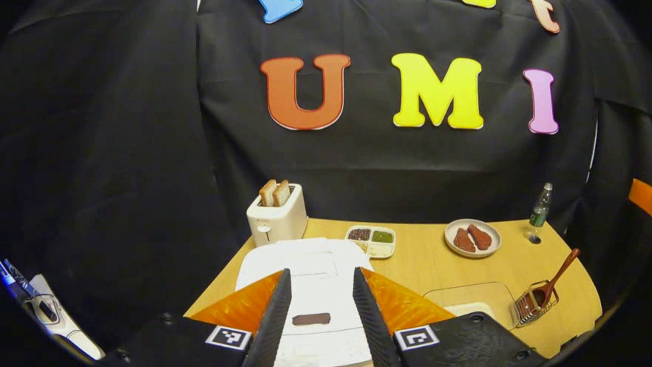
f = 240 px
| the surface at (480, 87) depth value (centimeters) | 62.8 |
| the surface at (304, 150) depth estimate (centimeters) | 82.3 |
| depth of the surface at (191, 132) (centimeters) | 72.6 |
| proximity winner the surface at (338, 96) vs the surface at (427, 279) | surface at (427, 279) |
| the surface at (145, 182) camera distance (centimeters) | 59.4 |
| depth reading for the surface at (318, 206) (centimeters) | 88.5 |
